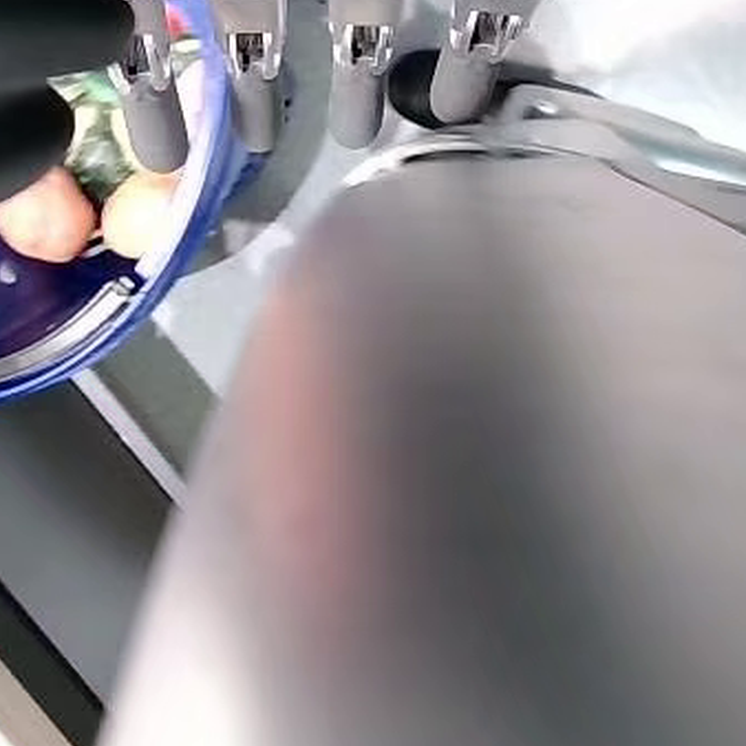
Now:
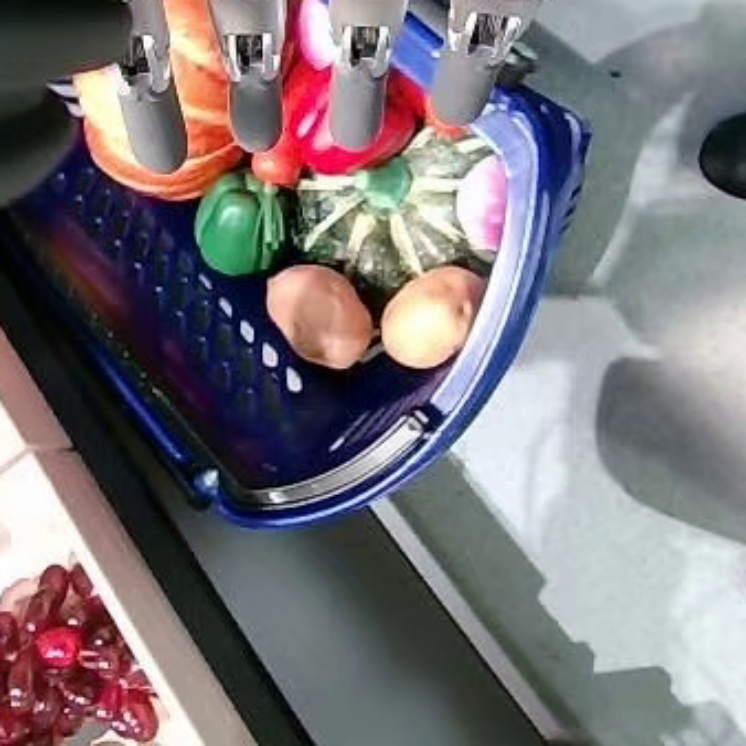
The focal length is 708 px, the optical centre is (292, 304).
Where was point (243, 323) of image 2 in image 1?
out of view
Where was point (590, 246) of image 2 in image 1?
[304, 151]
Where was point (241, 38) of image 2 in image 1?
on the gripper
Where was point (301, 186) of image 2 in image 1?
hidden
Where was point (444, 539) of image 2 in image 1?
[177, 435]
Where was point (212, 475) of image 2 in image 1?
out of view
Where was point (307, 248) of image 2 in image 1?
hidden
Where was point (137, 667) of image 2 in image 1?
out of view
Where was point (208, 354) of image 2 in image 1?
out of view
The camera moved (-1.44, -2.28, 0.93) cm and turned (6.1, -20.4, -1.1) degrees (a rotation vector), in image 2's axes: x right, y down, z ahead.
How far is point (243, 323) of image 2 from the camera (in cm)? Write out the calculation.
Same point in image 1: out of view, so can't triangulate
Depth ≈ 59.6 cm
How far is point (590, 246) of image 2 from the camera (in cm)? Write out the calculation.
Same point in image 1: (304, 151)
Lens distortion: small
Corrected for the turn = (304, 151) rotated by (-6.1, 20.4, 1.1) degrees = (569, 224)
Parallax in y = 224 - 246 = -22 px
Pixels from centre = 224 - 304 = -80 px
Depth = (focal length × move down - pixels from centre × move ahead) / parallax = (708 × (-2.28) - (-80) × 0.93) / (-22) = (-1614.24 - (-74.4)) / (-22) = -1539.84 / (-22) = 70.0 cm
